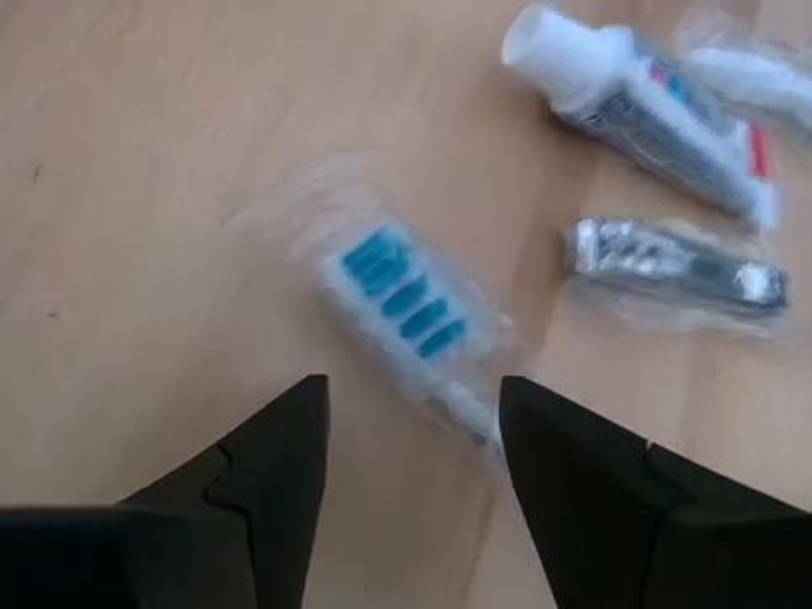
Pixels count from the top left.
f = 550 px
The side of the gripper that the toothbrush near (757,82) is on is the right.
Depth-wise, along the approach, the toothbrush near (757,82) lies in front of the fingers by 8.8 centimeters.
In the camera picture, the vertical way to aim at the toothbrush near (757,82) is up.
